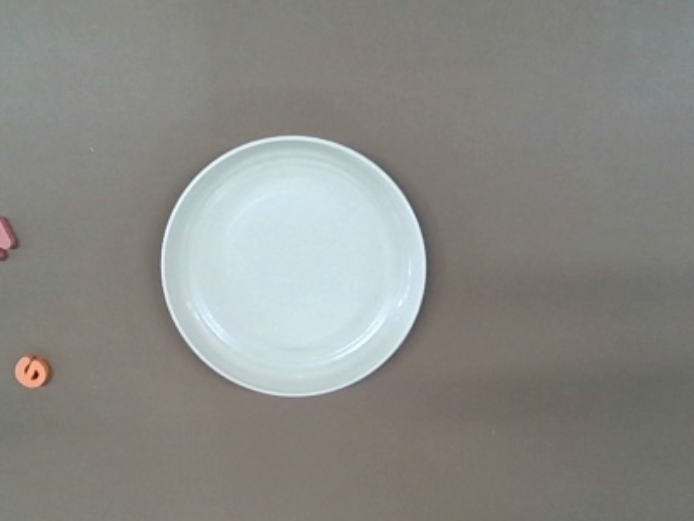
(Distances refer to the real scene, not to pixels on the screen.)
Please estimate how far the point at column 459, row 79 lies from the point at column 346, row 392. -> 25.6 centimeters
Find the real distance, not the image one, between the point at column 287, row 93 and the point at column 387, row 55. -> 7.7 centimeters
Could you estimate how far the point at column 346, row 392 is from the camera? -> 54.2 centimeters
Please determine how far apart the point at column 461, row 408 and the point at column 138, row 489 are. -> 28.6 centimeters
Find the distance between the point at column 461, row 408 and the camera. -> 54.5 centimeters
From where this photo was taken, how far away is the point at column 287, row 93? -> 50.1 centimeters
